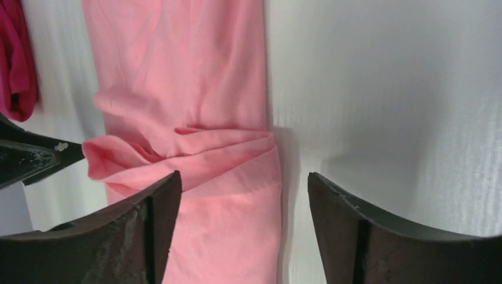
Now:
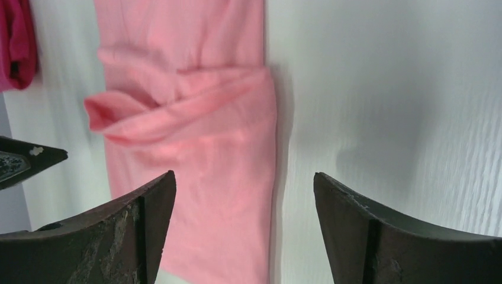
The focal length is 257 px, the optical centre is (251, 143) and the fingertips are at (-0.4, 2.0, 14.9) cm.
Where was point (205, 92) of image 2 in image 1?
[206, 151]
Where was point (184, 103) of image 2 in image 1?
[185, 159]
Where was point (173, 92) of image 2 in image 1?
[173, 146]
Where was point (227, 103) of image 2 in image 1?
[229, 165]
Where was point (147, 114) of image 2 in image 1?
[147, 166]
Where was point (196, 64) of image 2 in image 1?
[196, 122]
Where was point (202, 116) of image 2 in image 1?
[203, 175]
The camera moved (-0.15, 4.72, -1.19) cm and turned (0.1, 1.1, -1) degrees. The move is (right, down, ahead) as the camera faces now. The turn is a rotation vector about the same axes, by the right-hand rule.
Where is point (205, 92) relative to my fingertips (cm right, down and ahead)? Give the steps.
In image 1: (206, 151)
Lens distortion: small
Corrected for the turn = (206, 151) rotated by (-0.1, -1.1, 1) degrees = (201, 151)
Parallax in y = 151 - 92 = 59 px
Pixels from centre = 151 - 143 = 8 px
Depth = (focal length × move down - pixels from centre × move ahead) / parallax = (257 × 4.72 - 8 × (-1.19)) / 59 = (1213.04 - (-9.52)) / 59 = 1222.56 / 59 = 20.7 cm
Right of the camera = (x - centre x) × depth / focal length = (205 - 251) × 20.7 / 257 = -3.7 cm
Down from the camera = (y - centre y) × depth / focal length = (92 - 143) × 20.7 / 257 = -4.1 cm
From the fingertips = (right, down, depth) - fingertips = (-3.7, -4.1, 20.7) - (-0.4, 2.0, 14.9) = (-3.3, -6.1, 5.8) cm
Would the fingertips close on that exact spot? no
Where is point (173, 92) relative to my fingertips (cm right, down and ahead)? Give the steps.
In image 1: (173, 146)
Lens distortion: small
Corrected for the turn = (173, 146) rotated by (-0.1, -1.1, 1) degrees = (168, 145)
Parallax in y = 145 - 92 = 53 px
Pixels from centre = 145 - 143 = 2 px
Depth = (focal length × move down - pixels from centre × move ahead) / parallax = (257 × 4.72 - 2 × (-1.19)) / 53 = (1213.04 - (-2.38)) / 53 = 1215.42 / 53 = 22.9 cm
Right of the camera = (x - centre x) × depth / focal length = (173 - 251) × 22.9 / 257 = -7.0 cm
Down from the camera = (y - centre y) × depth / focal length = (92 - 143) × 22.9 / 257 = -4.5 cm
From the fingertips = (right, down, depth) - fingertips = (-7.0, -4.5, 22.9) - (-0.4, 2.0, 14.9) = (-6.6, -6.5, 8.0) cm
Would the fingertips close on that exact spot? no
